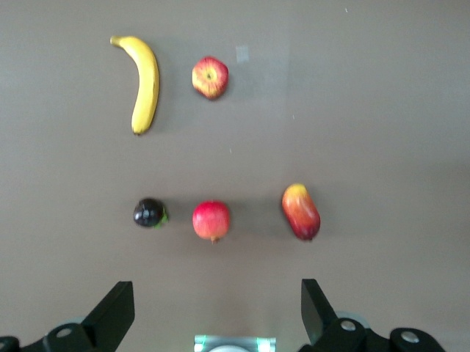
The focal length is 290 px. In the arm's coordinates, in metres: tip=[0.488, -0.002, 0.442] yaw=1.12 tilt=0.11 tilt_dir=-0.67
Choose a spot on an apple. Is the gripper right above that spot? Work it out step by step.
Apple: pixel (211, 77)
Where the gripper would land: (237, 166)
Offset right in the image ≈ -0.044 m
Offset up in the image ≈ 0.176 m
Image right, in the arm's axes = (cos(yaw), sin(yaw)) = (cos(1.12), sin(1.12)) = (0.436, 0.900)
Image up, in the arm's axes = (-sin(yaw), cos(yaw)) = (-0.900, 0.436)
Move = offset right × image right + offset up × image up = -0.044 × (0.436, 0.900) + 0.176 × (-0.900, 0.436) = (-0.178, 0.037) m
Goal = tip + move = (0.488, -0.002) + (-0.178, 0.037) = (0.310, 0.035) m
Length of the move = √((-0.178)² + 0.037²) = 0.182 m
Lined up (within 0.02 m)? 0.182 ≥ 0.02, so no
